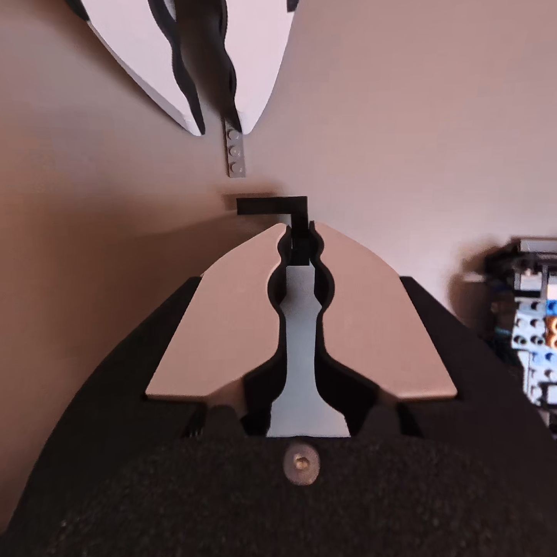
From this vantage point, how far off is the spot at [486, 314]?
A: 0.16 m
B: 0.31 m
A
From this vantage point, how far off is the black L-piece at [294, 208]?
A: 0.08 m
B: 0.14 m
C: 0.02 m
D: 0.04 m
B
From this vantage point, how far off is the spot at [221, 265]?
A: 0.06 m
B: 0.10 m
B
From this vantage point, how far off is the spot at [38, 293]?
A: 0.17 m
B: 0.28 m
A
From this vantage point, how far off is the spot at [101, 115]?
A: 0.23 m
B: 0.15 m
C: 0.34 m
B
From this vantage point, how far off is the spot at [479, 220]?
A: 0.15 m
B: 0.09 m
A
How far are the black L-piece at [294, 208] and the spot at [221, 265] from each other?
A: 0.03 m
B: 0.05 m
B
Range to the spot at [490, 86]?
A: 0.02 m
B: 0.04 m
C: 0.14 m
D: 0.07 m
C
